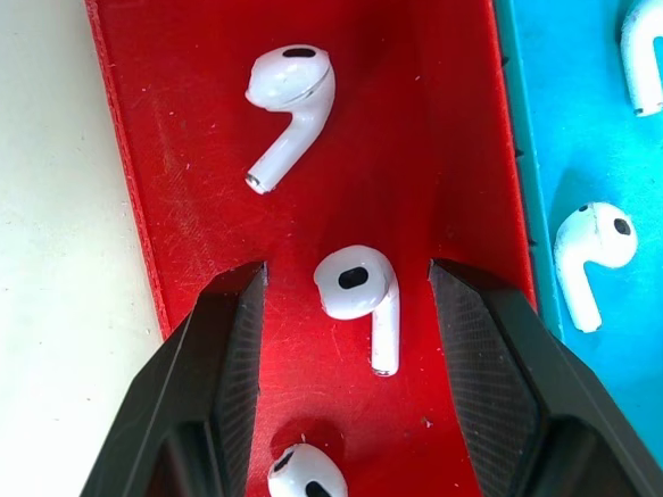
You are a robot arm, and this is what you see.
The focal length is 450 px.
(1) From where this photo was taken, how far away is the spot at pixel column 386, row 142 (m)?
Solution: 0.109 meters
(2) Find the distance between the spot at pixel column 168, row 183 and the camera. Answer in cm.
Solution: 10.7 centimeters
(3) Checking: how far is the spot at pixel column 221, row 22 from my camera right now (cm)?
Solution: 10.3 centimeters
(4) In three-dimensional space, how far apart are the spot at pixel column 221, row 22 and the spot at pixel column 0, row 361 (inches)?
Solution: 4.0 inches
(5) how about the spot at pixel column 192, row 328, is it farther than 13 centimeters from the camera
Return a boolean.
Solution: False
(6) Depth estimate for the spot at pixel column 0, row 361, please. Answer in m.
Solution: 0.115 meters
